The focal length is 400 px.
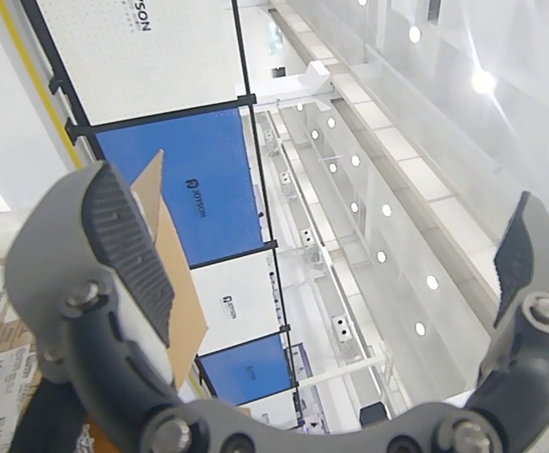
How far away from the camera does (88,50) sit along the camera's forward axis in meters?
2.25

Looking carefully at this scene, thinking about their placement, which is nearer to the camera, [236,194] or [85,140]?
[85,140]

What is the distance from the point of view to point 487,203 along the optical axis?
19.549ft

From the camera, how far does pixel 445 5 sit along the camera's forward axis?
5.53 metres

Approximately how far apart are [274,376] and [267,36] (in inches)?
283.58

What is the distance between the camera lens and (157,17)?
2.18 m

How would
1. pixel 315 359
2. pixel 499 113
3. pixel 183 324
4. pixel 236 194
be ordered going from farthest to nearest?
pixel 315 359 → pixel 499 113 → pixel 236 194 → pixel 183 324

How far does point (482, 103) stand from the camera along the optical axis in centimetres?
552.7

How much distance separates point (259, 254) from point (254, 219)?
0.46m

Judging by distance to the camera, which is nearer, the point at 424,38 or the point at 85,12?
the point at 85,12

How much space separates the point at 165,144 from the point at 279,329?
2771 mm

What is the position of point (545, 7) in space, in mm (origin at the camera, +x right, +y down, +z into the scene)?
(3209, -2582, 4062)

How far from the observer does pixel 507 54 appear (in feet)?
15.78

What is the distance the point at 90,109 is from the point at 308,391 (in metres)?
5.77

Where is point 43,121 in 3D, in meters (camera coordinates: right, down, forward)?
(-1.271, -0.576, 2.228)

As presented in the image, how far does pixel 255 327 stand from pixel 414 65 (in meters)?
5.25

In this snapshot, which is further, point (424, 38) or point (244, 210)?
point (424, 38)

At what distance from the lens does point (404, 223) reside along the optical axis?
7.17 metres

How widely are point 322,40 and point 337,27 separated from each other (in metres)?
0.55

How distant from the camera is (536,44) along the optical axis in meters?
4.34

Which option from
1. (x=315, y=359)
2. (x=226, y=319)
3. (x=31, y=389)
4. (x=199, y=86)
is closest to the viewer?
(x=31, y=389)

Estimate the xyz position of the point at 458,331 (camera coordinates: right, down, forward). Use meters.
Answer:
(2.902, 1.669, 6.230)

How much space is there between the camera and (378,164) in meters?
7.61
